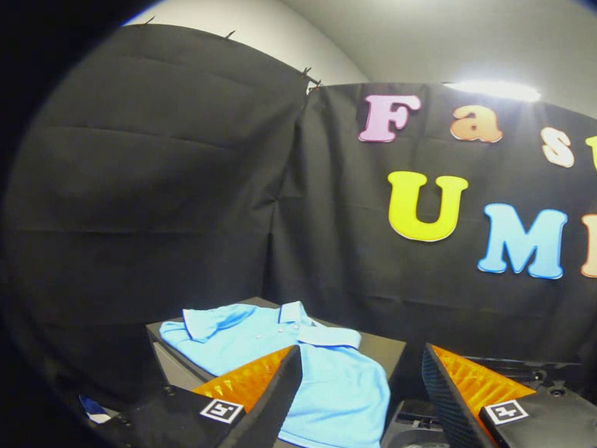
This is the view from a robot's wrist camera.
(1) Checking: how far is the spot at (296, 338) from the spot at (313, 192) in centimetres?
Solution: 77.4 cm
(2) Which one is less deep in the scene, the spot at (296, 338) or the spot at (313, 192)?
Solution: the spot at (296, 338)
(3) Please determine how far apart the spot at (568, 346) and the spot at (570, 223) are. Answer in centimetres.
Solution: 58.3 cm
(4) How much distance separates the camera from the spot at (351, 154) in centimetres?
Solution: 103.4 cm
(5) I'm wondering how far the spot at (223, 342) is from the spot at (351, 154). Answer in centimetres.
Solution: 94.8 cm
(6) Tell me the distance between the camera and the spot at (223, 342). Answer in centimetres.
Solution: 33.9 cm
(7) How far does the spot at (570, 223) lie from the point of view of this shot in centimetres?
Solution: 51.0 cm
